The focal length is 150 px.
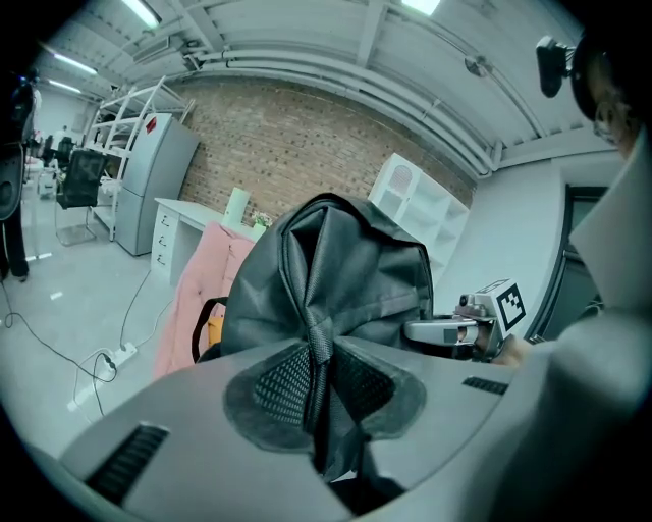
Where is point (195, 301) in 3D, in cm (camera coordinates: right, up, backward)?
(-44.9, -13.8, -42.5)

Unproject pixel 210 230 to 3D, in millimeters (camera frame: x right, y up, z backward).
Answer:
(-477, 126, -543)

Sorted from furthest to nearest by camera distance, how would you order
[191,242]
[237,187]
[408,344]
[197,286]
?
[237,187] > [191,242] > [197,286] > [408,344]

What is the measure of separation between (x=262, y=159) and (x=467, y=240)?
244.4 cm

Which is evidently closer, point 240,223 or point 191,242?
point 191,242

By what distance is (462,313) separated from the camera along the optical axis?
0.619 feet

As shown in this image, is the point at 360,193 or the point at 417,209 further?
the point at 360,193

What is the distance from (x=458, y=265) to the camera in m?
1.410

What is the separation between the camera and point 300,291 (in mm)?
109

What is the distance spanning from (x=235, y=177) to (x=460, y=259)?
2651 mm

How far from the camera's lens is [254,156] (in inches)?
53.23

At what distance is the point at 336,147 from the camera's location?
1.354m

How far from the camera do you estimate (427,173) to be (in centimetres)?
140.5

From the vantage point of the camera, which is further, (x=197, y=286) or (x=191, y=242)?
(x=191, y=242)

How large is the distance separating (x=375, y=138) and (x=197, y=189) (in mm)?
2084

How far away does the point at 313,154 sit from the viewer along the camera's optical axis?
1.369 m

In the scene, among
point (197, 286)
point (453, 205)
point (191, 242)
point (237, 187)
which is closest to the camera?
point (197, 286)

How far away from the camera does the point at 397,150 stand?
135.4 cm

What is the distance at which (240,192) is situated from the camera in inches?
46.63

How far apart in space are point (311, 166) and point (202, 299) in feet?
4.825

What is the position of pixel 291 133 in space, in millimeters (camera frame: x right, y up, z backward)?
(-351, 1341, -1307)

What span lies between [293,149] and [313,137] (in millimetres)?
239

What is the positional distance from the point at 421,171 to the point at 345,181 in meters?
0.717
